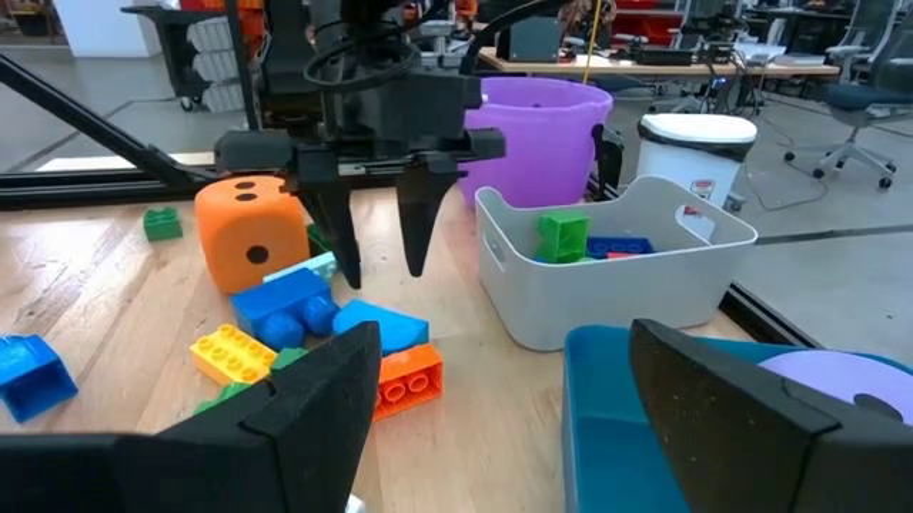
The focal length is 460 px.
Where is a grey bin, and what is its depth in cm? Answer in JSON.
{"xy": [614, 271], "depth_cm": 30.3}
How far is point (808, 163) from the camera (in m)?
3.30
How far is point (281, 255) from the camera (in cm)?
38.7
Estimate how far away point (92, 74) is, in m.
3.95
